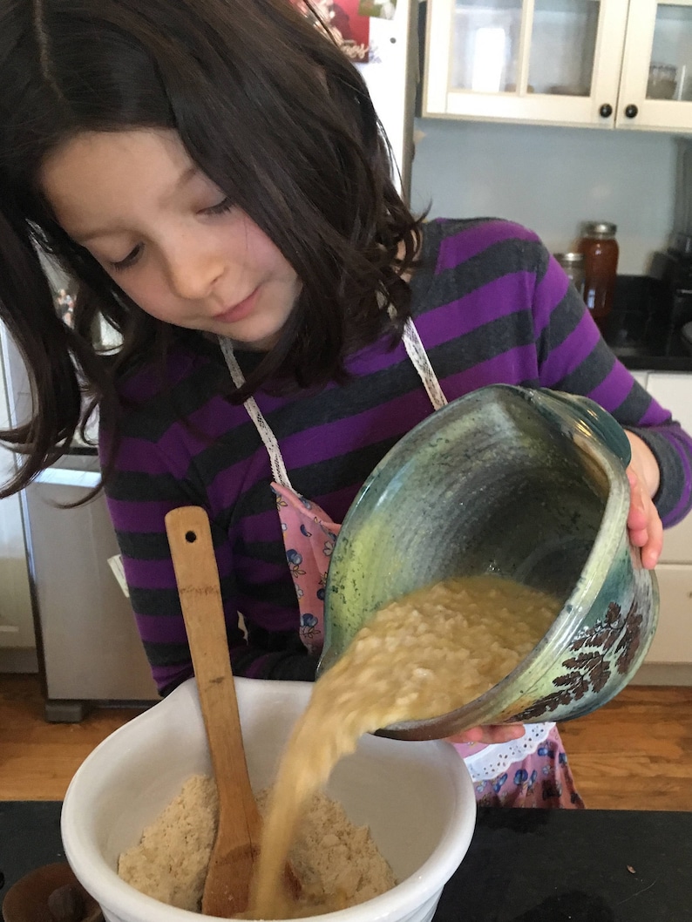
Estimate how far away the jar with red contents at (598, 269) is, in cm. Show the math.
Opposite edges: (588, 223), (601, 330)
Physical size ≈ 27.8 cm
Apparent size = √((601 − 588)² + (330 − 223)²) = 108 px
Focal length ≈ 770 px
Depth = focal length × physical size / apparent size = 770 × 27.8 / 108 = 198.2 cm
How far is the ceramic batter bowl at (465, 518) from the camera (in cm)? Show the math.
Opposite edges: (489, 386), (489, 726)
Physical size ≈ 25.2 cm
Apparent size = 726 − 386 = 340 px
Depth = focal length × physical size / apparent size = 770 × 25.2 / 340 = 57.1 cm
